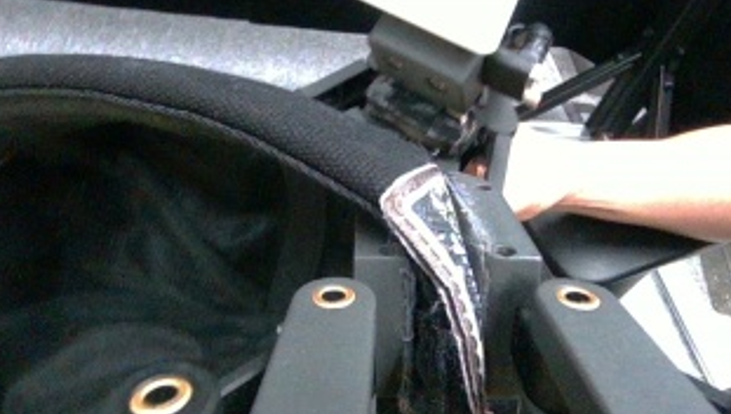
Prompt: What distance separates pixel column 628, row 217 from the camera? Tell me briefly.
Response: It's about 34.5 centimetres away.

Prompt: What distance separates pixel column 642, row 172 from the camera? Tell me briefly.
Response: It's about 33.4 centimetres away.

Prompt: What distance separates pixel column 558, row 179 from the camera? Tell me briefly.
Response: It's about 31.5 centimetres away.

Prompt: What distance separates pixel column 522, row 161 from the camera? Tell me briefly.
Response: It's about 30.5 centimetres away.

